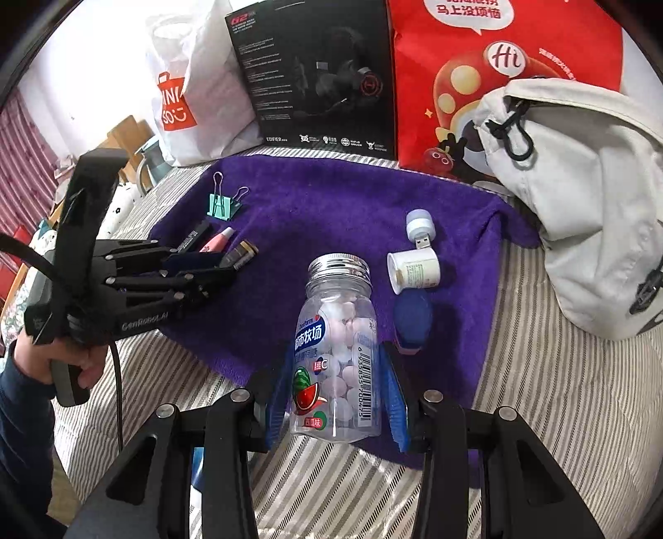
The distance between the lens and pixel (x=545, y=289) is 16.8 cm.
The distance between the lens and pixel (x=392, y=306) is 18.0 cm.
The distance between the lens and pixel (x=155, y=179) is 44.3 cm.
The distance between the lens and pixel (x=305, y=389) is 9.4 cm.
